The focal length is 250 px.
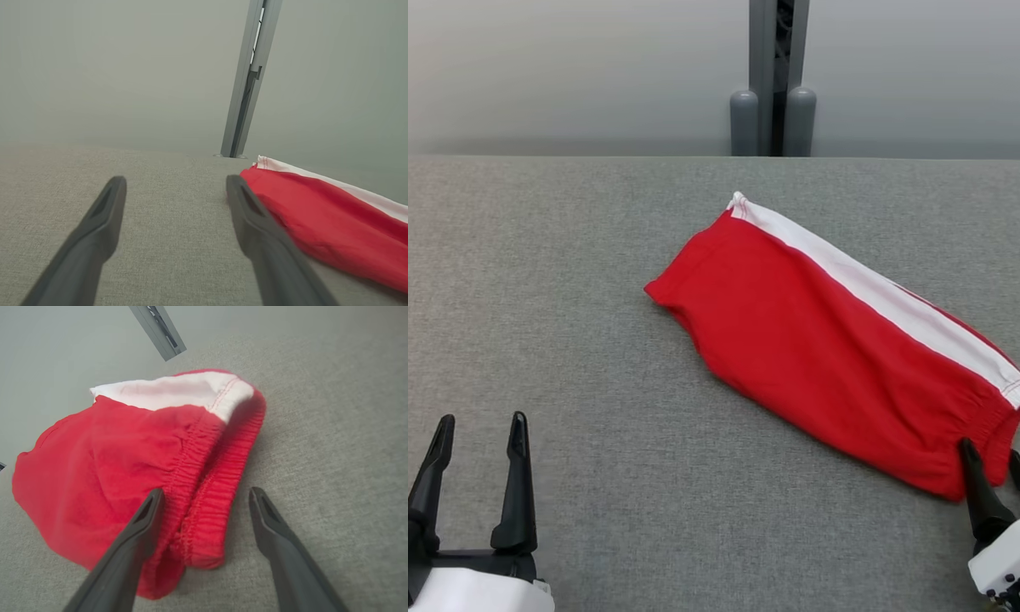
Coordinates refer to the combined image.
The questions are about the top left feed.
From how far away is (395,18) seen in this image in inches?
25.15

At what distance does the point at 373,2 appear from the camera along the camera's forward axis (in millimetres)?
622

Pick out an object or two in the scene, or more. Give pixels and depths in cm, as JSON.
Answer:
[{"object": "shorts", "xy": [364, 237], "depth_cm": 26.6}]

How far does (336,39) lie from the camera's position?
656mm

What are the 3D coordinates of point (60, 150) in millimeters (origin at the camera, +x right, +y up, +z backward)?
(-246, 5, -409)

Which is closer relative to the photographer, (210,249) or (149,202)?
(210,249)

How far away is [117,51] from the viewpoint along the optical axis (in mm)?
635

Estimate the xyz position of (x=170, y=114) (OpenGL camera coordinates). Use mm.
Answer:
(-94, 109, -714)

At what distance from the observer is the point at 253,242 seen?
0.254 feet

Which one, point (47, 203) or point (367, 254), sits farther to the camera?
point (47, 203)

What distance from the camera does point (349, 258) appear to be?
0.232 metres

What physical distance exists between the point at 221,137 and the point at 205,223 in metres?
0.494

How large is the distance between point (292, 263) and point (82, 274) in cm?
5.4

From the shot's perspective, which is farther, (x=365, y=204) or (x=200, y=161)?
(x=200, y=161)

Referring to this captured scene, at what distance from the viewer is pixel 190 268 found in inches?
8.70

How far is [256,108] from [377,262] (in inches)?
21.59

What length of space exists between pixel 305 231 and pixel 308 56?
55.3 centimetres

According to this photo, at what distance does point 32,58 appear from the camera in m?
0.630
